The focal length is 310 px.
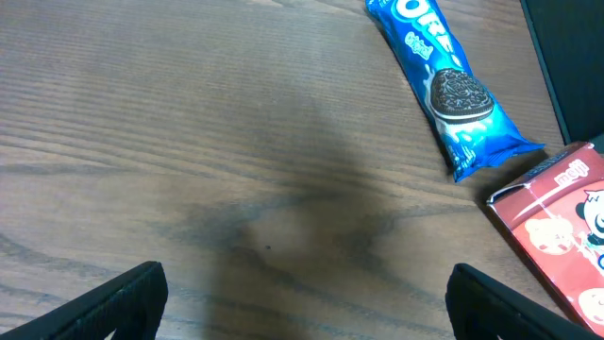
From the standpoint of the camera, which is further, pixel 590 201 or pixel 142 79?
pixel 142 79

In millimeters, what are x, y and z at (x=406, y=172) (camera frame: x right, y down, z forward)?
(74, 1, 221)

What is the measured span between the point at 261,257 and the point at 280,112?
10.8cm

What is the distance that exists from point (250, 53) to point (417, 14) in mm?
136

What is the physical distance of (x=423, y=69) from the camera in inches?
8.94

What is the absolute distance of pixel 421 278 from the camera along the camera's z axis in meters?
0.191

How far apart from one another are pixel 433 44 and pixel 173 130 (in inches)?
7.84

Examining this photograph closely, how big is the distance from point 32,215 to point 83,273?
0.177 feet

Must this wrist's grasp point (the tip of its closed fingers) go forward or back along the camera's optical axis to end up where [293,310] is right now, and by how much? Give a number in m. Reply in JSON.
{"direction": "forward", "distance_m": 0.084}

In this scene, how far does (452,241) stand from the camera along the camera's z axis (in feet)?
0.662

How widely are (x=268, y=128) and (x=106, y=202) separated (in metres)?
0.119

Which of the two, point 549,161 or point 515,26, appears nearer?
point 549,161

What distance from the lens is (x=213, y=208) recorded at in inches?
7.95

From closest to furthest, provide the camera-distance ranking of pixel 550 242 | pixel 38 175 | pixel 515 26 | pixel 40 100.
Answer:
pixel 550 242, pixel 38 175, pixel 40 100, pixel 515 26

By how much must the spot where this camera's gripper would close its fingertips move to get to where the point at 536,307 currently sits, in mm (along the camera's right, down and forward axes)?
(51, -4, -30)

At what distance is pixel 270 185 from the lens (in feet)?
0.691

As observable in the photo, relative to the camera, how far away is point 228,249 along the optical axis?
0.628 feet

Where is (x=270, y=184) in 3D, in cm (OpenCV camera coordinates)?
(-2.3, 1.0, 21.1)

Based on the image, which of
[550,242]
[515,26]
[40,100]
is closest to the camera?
[550,242]

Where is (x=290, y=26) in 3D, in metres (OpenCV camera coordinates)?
(-0.013, -0.129, 0.274)

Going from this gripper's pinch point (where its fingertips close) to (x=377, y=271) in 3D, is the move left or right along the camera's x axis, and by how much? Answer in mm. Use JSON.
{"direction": "right", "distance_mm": 46}

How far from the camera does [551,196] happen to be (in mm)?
176

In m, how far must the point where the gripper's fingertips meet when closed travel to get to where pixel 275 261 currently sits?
0.099

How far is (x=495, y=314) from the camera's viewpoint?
7.1 centimetres

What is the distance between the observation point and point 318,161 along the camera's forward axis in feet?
0.723

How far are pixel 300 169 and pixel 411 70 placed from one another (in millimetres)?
120

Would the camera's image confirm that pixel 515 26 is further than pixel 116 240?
Yes
